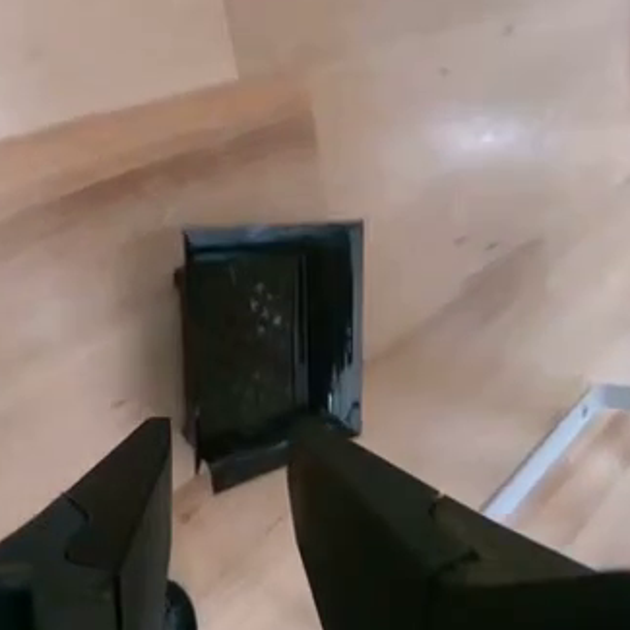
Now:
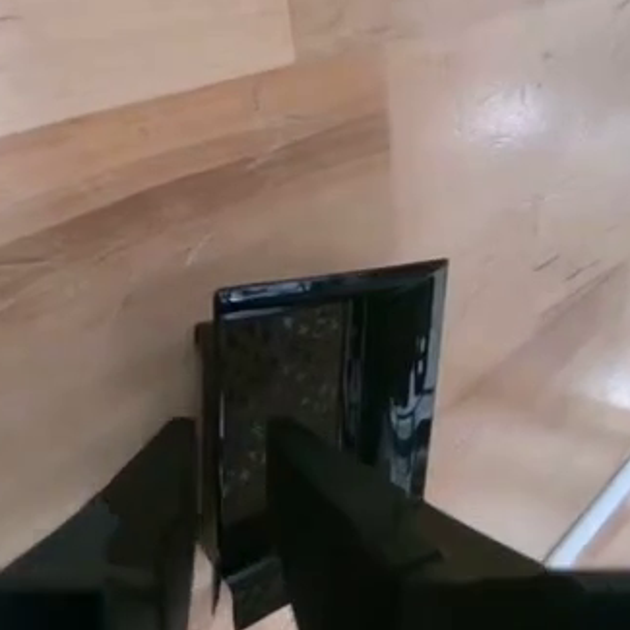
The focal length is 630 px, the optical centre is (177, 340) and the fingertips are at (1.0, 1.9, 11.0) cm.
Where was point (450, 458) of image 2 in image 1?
[383, 405]
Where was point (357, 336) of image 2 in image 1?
[300, 288]
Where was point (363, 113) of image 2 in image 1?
[294, 114]
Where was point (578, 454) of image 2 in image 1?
[510, 410]
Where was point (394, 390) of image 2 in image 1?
[335, 341]
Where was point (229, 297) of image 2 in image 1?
[196, 238]
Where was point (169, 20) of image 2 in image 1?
[144, 52]
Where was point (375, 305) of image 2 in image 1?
[312, 259]
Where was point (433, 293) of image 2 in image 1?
[351, 249]
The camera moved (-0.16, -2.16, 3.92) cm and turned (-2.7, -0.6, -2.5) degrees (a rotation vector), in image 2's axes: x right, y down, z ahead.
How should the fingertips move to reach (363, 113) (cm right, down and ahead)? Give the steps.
In image 1: (294, 114)
Lens distortion: small
Corrected for the turn = (294, 114) rotated by (2.7, 0.6, 2.5) degrees = (314, 85)
Disparity in x = 314 − 363 = -49 px
Pixels from centre = 314 − 177 = 137 px
Depth = (focal length × move right − pixels from centre × move ahead) ÷ disparity = (630 × (-0.16) − 137 × 3.92) ÷ (-49) = (-100.8 − 537.04) ÷ (-49) = -637.84 ÷ (-49) = 13.0 cm
Right of the camera = (x − centre x) × depth ÷ focal length = (363 − 177) × 13.0 ÷ 630 = 3.8 cm
Down from the camera = (y − centre y) × depth ÷ focal length = (113 − 340) × 13.0 ÷ 630 = -4.7 cm
Offset = (right, down, depth) − fingertips = (3.8, -4.7, 13.0) − (1.0, 1.9, 11.0) = (2.8, -6.6, 2.0) cm
Would the fingertips close on that exact spot? no
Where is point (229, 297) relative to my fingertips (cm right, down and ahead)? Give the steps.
In image 1: (196, 238)
Lens distortion: small
Corrected for the turn = (196, 238) rotated by (2.7, 0.6, 2.5) degrees = (208, 208)
Disparity in y = 208 − 297 = -89 px
Pixels from centre = 208 − 340 = -132 px
Depth = (focal length × move down − pixels from centre × move ahead) ÷ disparity = (630 × (-2.16) − (-132) × 3.92) ÷ (-89) = (-1360.8 − (-517.44)) ÷ (-89) = -843.36 ÷ (-89) = 9.5 cm
Right of the camera = (x − centre x) × depth ÷ focal length = (229 − 177) × 9.5 ÷ 630 = 0.8 cm
Down from the camera = (y − centre y) × depth ÷ focal length = (297 − 340) × 9.5 ÷ 630 = -0.6 cm
Offset = (right, down, depth) − fingertips = (0.8, -0.6, 9.5) − (1.0, 1.9, 11.0) = (-0.2, -2.5, -1.5) cm
Would the fingertips close on that exact spot? no
